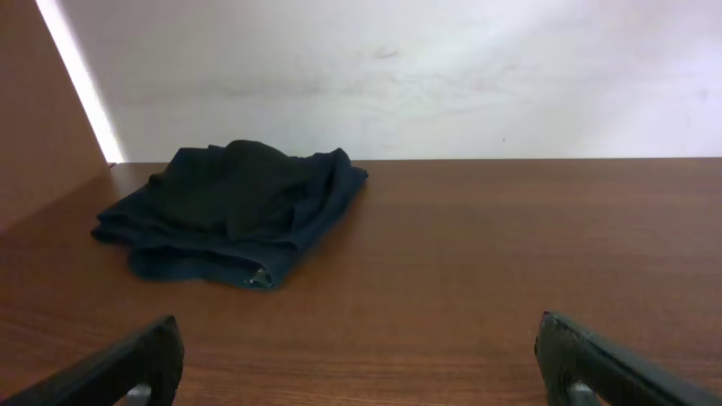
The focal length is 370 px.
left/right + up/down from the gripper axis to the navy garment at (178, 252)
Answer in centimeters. left 19.5 centimeters and down 14.3 centimeters
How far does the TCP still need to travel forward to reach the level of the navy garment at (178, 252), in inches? ~10.0 inches
